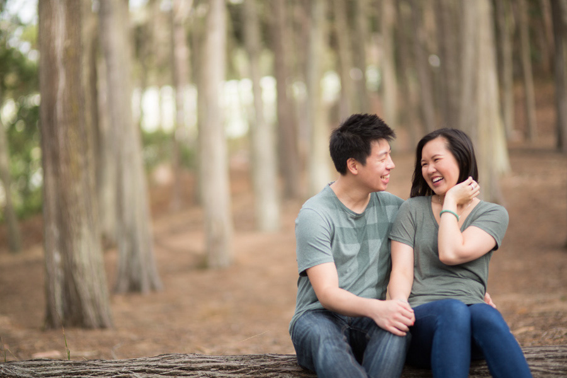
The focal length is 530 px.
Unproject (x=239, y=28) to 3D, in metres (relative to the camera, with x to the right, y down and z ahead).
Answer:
(-1.66, -6.09, 19.88)

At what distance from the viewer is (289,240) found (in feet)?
40.7

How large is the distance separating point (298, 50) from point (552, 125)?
36.8 feet

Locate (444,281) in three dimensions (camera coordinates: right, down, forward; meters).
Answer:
(0.89, 0.51, 2.92)

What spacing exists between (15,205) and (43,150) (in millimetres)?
17473

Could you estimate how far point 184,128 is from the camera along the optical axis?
2017 centimetres

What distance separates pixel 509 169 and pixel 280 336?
9603 mm

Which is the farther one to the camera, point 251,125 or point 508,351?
point 251,125

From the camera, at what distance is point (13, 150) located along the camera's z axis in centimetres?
1909

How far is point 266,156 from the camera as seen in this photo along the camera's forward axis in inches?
518

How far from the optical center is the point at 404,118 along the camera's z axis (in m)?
30.4

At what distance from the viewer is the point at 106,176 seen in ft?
48.1

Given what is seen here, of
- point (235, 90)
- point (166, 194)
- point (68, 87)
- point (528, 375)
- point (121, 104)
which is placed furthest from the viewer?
point (235, 90)

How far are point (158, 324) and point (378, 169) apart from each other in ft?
17.5

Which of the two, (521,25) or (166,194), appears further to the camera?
(166,194)

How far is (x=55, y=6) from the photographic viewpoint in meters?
5.95

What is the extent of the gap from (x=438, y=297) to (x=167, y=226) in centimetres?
1414

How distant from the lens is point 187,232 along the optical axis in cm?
1520

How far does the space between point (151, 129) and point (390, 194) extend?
25174 mm

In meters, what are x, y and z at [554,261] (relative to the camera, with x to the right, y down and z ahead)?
(4.18, 1.11, 8.11)

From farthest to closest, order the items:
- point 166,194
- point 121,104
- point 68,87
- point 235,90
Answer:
point 235,90 → point 166,194 → point 121,104 → point 68,87

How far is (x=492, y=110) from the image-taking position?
36.5ft

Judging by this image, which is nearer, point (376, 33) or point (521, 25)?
point (521, 25)
